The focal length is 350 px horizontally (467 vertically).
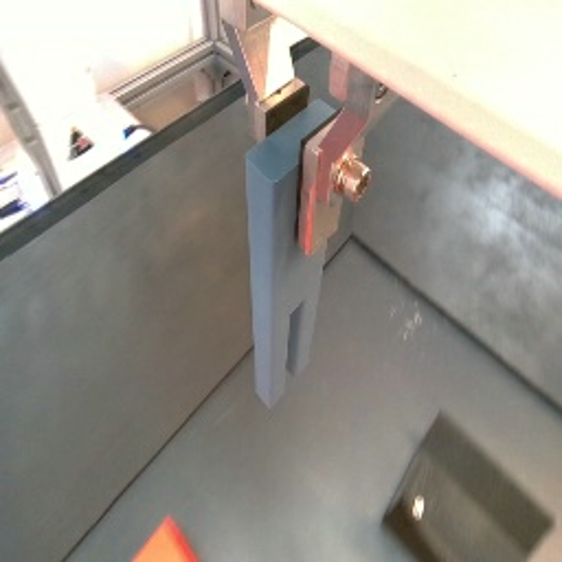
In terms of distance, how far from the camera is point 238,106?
1.391ft

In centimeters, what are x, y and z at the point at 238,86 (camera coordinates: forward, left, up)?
(44.2, 4.7, 19.1)

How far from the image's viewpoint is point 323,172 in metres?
0.120

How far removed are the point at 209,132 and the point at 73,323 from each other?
0.215 meters

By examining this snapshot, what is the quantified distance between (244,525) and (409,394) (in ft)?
0.735

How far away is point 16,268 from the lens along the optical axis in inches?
12.06

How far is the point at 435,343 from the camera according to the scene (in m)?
0.452

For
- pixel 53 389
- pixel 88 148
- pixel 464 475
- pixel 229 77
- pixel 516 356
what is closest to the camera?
pixel 53 389

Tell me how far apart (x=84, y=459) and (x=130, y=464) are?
0.148ft

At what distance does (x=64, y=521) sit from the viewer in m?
0.331

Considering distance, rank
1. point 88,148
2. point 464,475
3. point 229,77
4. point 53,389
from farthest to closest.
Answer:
point 229,77, point 88,148, point 464,475, point 53,389

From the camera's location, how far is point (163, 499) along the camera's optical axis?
362 millimetres

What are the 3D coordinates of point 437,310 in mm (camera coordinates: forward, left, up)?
(474, -227, -28)

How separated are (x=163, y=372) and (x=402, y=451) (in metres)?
0.277

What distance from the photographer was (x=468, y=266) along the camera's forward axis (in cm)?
45.1

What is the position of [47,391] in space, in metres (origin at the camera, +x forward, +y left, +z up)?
(0.320, 0.214, -0.077)

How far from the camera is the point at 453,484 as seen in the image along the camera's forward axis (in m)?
0.364

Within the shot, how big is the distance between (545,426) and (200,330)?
41.3 centimetres

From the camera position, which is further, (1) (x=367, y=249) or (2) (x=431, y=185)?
(1) (x=367, y=249)

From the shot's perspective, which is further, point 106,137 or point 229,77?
point 229,77

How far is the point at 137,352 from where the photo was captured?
1.197 feet

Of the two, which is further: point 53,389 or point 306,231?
point 53,389

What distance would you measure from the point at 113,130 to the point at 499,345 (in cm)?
58.1
